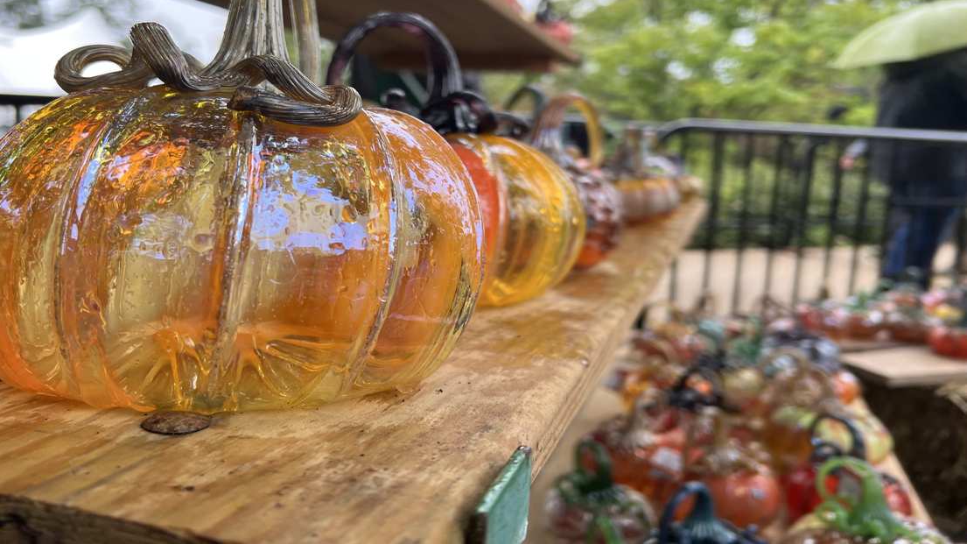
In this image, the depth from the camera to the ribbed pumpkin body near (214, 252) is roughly 36.6 cm.
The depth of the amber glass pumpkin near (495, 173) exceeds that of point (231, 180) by 13.5 cm.
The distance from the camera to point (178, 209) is 36.5 cm.
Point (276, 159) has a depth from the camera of 37.3 cm.
